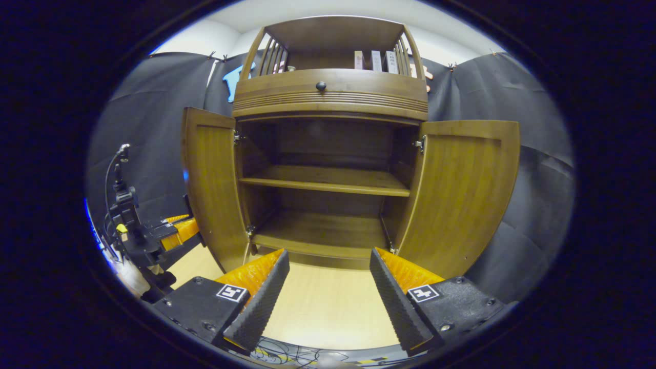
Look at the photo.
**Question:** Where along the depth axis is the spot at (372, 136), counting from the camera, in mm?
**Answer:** 736 mm or so.

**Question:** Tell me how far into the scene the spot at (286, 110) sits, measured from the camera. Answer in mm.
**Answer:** It's about 385 mm away.

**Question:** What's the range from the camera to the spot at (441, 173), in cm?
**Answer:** Approximately 29.7 cm.

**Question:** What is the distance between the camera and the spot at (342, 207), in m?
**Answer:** Depth: 0.875 m.

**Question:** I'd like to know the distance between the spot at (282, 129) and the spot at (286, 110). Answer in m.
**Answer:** roughly 0.406 m

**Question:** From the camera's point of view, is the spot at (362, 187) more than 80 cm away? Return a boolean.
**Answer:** False

